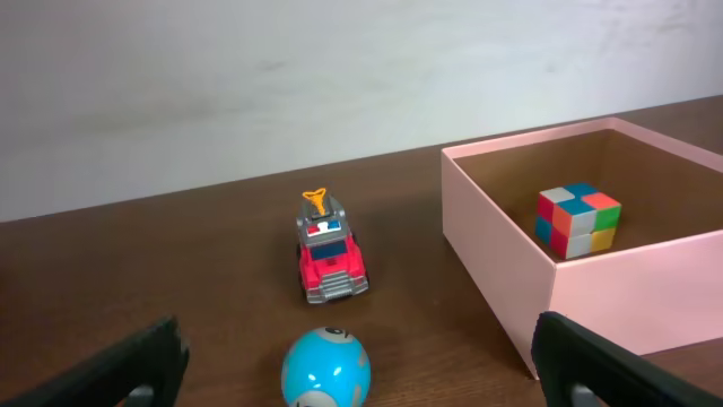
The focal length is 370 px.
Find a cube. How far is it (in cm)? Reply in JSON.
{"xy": [578, 213], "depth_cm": 32.9}
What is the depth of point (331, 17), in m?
0.529
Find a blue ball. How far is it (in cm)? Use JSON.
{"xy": [328, 371], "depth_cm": 22.5}
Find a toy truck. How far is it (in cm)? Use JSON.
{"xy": [332, 277], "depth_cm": 32.7}
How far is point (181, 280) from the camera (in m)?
0.408
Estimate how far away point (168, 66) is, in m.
0.532
